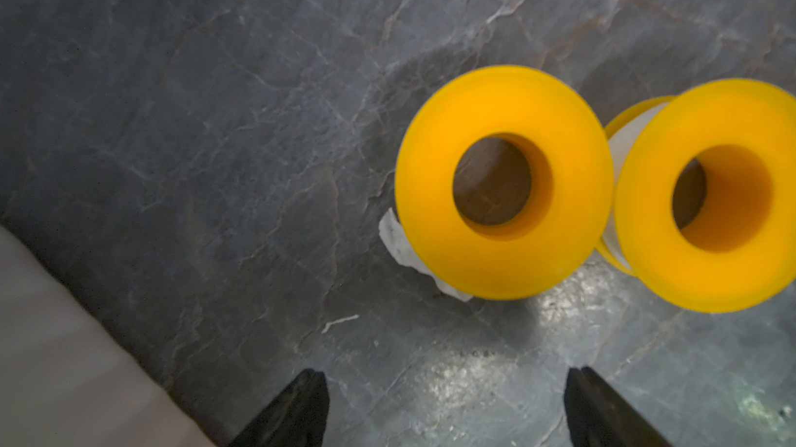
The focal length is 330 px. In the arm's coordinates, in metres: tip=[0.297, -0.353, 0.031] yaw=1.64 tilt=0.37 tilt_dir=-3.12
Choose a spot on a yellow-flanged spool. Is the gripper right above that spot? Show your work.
Yellow-flanged spool: at (719, 265)
Spot straight below the gripper: (444, 339)
Gap right in the picture ~ 0.074 m
Gap up in the picture ~ 0.033 m
Picture right, in the arm's axes = (cos(yaw), sin(yaw)) = (cos(1.64), sin(1.64)) = (-0.069, 0.998)
Picture up, in the arm's axes = (-sin(yaw), cos(yaw)) = (-0.998, -0.069)
Move = gap right * picture right + gap up * picture up = 0.074 * (-0.069, 0.998) + 0.033 * (-0.998, -0.069) = (-0.038, 0.072) m
New position = tip + move = (0.297, -0.353) + (-0.038, 0.072) = (0.259, -0.281) m
Length of the move = sqrt((-0.038)**2 + 0.072**2) = 0.081 m
Lined up (within 0.02 m)? 0.081 >= 0.02, so no
